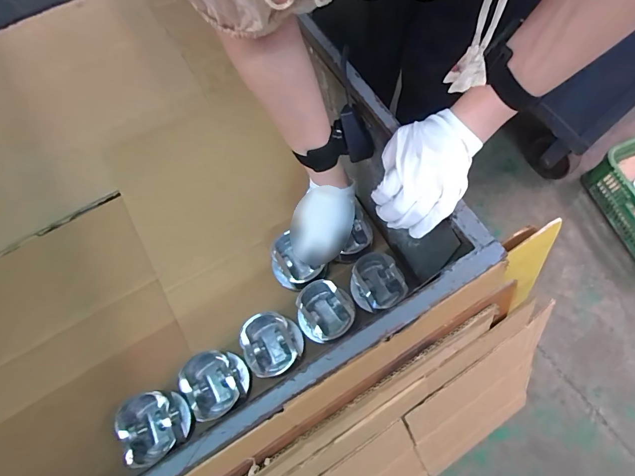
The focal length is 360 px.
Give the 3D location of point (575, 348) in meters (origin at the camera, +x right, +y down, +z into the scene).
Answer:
(0.718, 0.306, 0.924)

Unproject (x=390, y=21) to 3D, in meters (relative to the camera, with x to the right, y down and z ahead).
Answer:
(0.112, -0.327, 0.534)

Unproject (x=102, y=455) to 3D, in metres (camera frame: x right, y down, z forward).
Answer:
(-0.317, 0.326, 0.580)

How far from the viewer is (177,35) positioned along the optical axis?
86.1 centimetres

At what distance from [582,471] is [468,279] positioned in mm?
847

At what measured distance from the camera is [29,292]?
66.6 cm

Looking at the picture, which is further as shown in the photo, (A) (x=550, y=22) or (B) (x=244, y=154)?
(B) (x=244, y=154)

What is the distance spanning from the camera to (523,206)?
1118mm

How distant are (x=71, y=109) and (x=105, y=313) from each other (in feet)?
1.63

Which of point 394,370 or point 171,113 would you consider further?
point 171,113

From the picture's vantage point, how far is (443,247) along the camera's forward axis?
1.449ft

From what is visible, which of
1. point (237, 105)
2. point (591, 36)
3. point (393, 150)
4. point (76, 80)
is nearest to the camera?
point (591, 36)

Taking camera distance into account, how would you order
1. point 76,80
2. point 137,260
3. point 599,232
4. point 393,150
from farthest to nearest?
point 599,232 > point 76,80 > point 137,260 > point 393,150

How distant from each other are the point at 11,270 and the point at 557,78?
85.9cm

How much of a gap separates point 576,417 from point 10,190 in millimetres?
1383

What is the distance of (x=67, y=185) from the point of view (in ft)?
2.49

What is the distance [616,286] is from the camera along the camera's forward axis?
985mm

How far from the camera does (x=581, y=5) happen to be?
0.855 ft

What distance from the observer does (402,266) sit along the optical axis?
0.63 meters

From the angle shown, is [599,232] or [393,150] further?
[599,232]

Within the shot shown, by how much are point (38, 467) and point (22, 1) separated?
0.95 metres

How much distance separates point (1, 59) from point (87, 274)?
0.59 meters

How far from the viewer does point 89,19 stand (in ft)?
2.99
